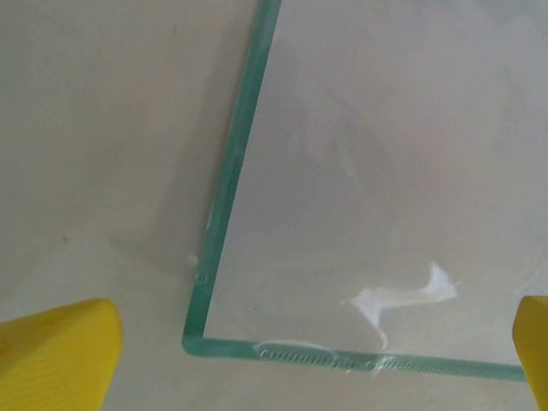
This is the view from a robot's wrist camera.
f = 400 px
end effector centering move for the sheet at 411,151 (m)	0.031 to the right, 0.020 up
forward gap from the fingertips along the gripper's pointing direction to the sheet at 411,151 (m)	0.052
